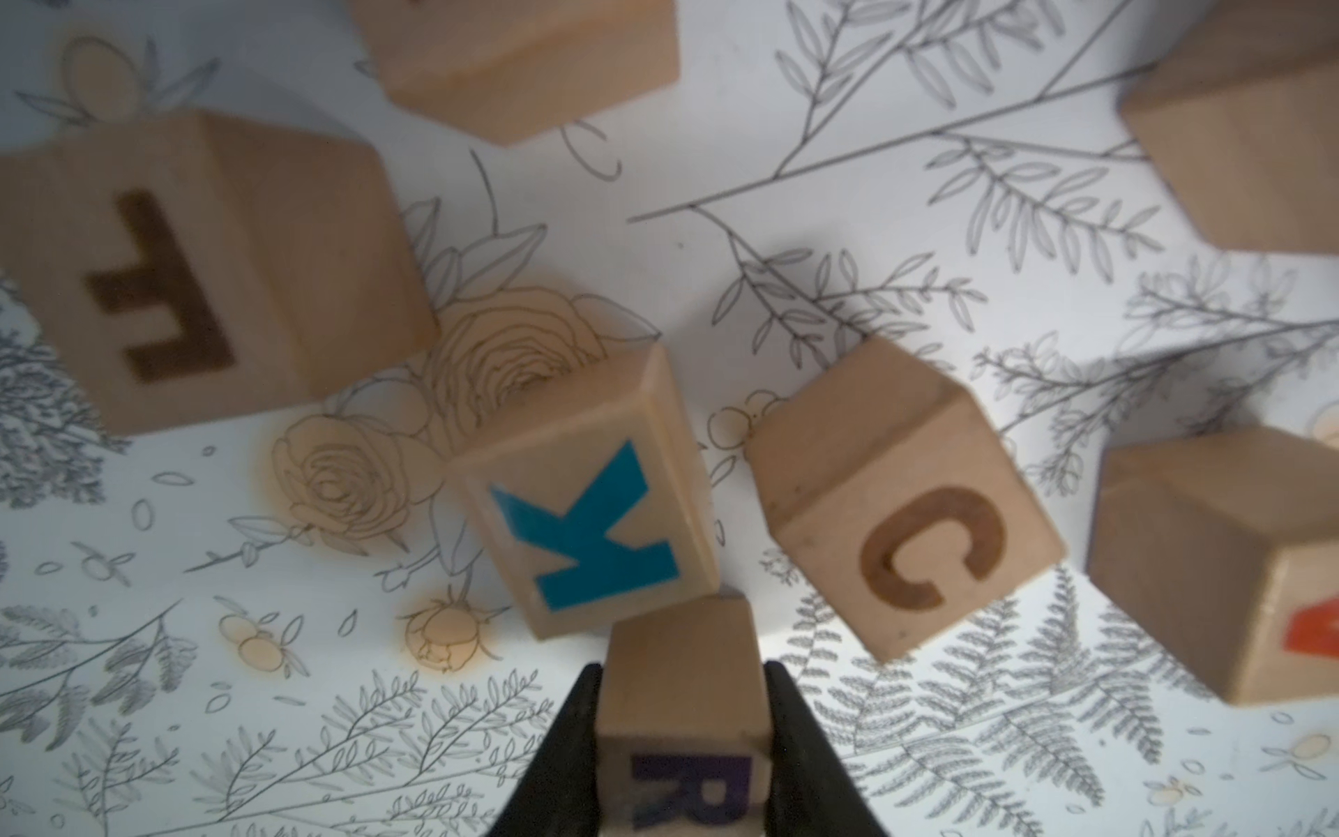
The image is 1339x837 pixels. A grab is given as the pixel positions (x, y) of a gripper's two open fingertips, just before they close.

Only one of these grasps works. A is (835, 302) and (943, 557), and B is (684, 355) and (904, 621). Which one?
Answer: A

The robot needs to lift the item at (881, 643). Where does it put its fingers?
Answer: [[810, 596], [869, 289]]

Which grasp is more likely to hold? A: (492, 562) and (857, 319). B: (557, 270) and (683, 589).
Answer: B

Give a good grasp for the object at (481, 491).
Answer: [[441, 462], [764, 375]]

